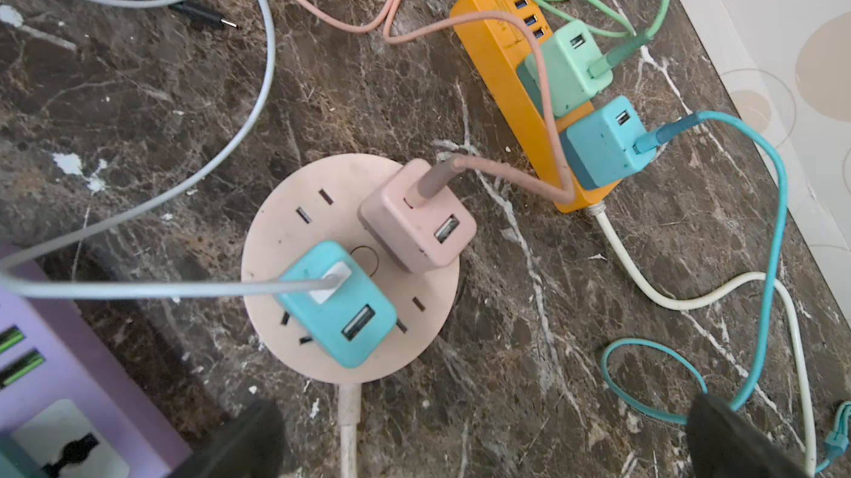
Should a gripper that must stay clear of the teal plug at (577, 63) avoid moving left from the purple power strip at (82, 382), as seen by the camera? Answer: no
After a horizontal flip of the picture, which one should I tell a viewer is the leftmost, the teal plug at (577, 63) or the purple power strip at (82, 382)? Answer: the teal plug
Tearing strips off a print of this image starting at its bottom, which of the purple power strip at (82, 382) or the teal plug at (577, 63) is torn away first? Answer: the purple power strip
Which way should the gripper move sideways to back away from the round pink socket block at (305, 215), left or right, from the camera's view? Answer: right
